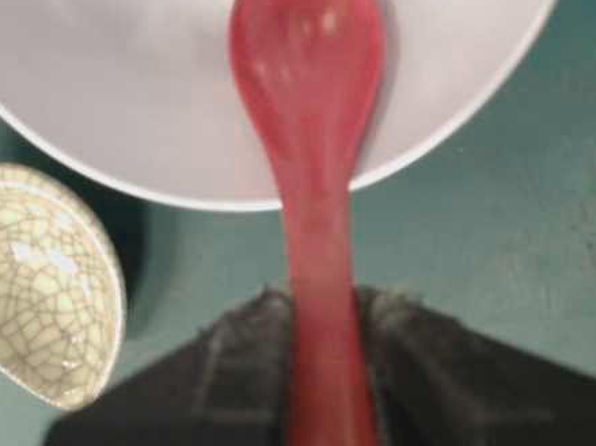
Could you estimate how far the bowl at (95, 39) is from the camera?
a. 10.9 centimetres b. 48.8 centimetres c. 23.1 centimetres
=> c.
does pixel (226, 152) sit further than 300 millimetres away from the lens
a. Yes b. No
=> b.
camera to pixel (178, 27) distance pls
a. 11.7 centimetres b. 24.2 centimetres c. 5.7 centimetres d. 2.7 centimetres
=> b.
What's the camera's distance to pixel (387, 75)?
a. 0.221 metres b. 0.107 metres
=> a.
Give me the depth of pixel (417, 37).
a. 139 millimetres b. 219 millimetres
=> b.
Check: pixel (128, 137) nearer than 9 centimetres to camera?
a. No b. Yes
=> a.
